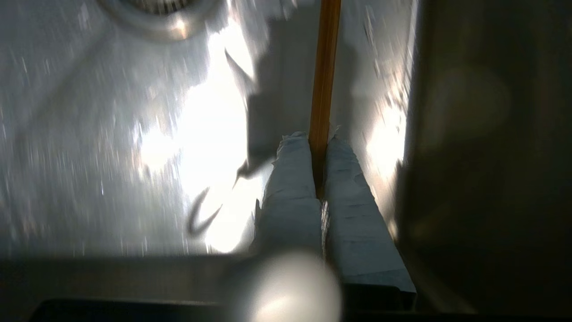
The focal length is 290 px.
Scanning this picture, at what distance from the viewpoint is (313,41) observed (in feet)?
0.899

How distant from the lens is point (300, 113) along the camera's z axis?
288 mm

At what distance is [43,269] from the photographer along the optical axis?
291mm

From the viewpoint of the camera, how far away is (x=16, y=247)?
285 mm

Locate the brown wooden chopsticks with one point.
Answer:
(325,66)
